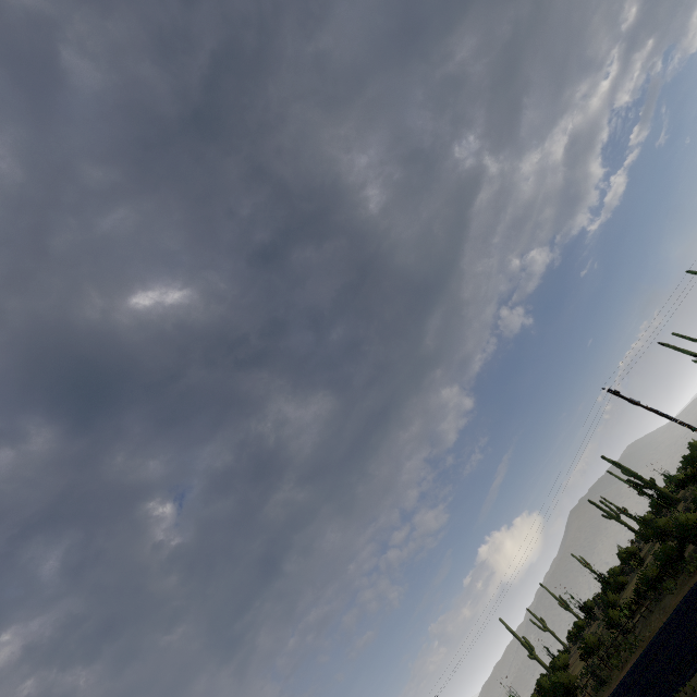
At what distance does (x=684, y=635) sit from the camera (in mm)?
15023

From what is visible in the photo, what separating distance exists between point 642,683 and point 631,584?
30640 mm

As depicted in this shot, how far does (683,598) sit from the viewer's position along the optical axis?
1842 centimetres

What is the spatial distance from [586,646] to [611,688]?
14.1 meters

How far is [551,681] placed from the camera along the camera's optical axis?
37.2 m

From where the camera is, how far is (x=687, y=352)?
44438 mm

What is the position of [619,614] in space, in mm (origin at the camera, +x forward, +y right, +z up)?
(29188, 22666, -22301)

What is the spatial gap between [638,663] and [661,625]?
2.44m

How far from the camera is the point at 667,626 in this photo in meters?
18.1

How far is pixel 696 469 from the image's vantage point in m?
37.9

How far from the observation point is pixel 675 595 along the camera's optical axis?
20.2 meters

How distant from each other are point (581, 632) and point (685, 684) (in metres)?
56.6

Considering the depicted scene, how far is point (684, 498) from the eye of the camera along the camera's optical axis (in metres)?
36.6

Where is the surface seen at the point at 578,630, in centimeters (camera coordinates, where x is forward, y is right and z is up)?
(5306, 3507, -4286)

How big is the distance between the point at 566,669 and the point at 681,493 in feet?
91.5

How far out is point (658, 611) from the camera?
21.0 metres

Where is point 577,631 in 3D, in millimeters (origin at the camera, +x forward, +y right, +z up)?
(53281, 35049, -43208)
